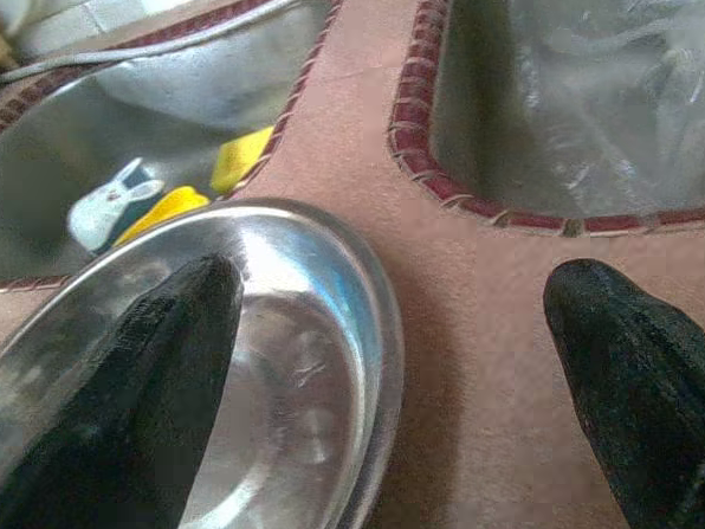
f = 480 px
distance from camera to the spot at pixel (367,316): 126 mm.
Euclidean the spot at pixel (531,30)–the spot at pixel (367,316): 309 mm.
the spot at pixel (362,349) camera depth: 132 mm.
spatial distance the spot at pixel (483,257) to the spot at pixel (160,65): 462 mm.
